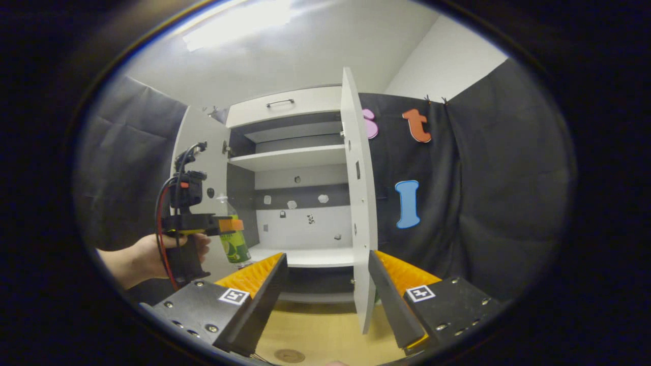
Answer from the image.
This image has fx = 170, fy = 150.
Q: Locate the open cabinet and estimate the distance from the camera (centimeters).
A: (300, 157), 65 centimeters
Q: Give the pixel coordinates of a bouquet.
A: No bouquet in this image
